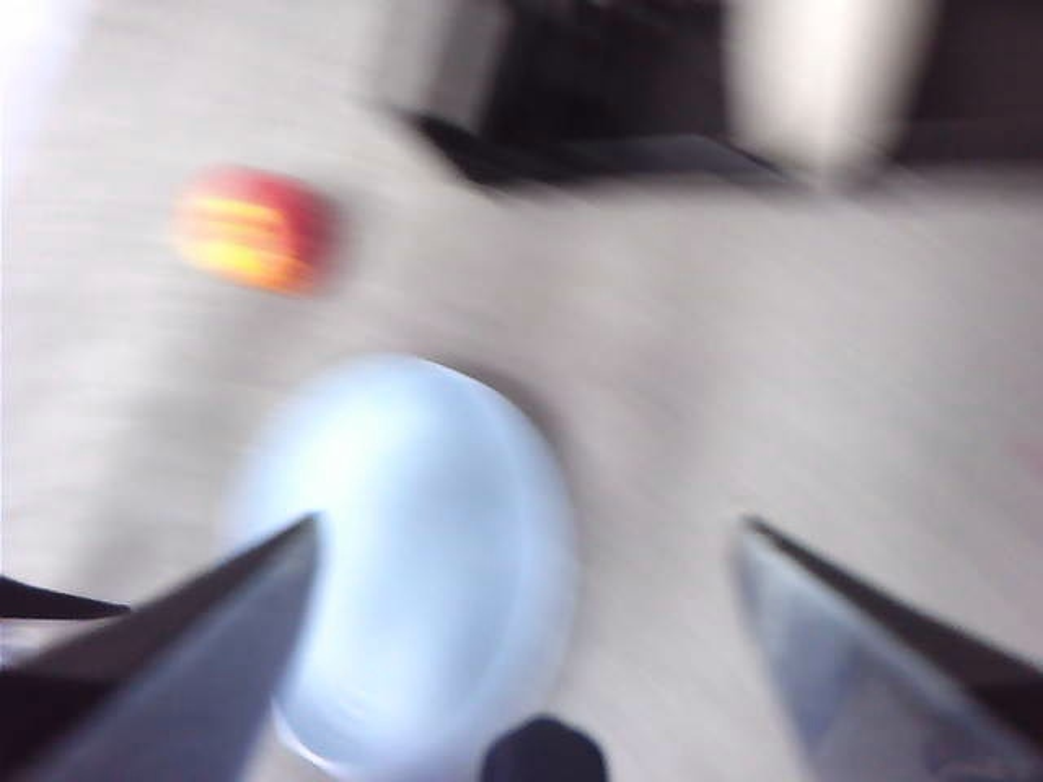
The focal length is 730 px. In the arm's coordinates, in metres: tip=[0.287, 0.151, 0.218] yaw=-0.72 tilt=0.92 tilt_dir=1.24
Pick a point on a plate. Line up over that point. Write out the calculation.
Plate: pixel (418, 554)
Going straight down, the gripper lands at: (750, 654)
Gap right in the image ≈ -0.166 m
Gap up in the image ≈ 0.055 m
Image right, in the arm's axes = (cos(yaw), sin(yaw)) = (cos(-0.72), sin(-0.72)) = (0.752, -0.659)
Image up, in the arm's axes = (-sin(yaw), cos(yaw)) = (0.659, 0.752)
Move = gap right × image right + gap up × image up = -0.166 × (0.752, -0.659) + 0.055 × (0.659, 0.752) = (-0.089, 0.151) m
New position = tip + move = (0.287, 0.151) + (-0.089, 0.151) = (0.198, 0.302) m
Distance to move = √((-0.089)² + 0.151²) = 0.175 m
Lined up to begin with (within 0.02 m)? 0.175 ≥ 0.02, so no
